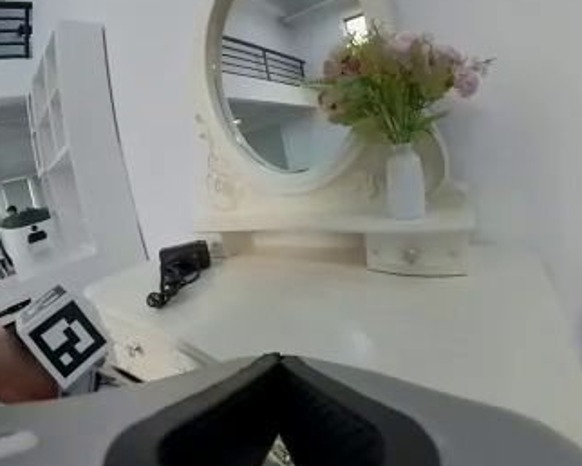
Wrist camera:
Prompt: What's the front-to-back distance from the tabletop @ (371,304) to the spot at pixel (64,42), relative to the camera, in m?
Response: 0.464m

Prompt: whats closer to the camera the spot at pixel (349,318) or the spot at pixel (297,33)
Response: The spot at pixel (349,318)

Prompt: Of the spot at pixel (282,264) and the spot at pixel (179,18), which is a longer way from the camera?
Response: The spot at pixel (179,18)

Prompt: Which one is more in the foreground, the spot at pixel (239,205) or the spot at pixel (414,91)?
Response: The spot at pixel (414,91)

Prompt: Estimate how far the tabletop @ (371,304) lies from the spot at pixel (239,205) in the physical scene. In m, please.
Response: 0.494m

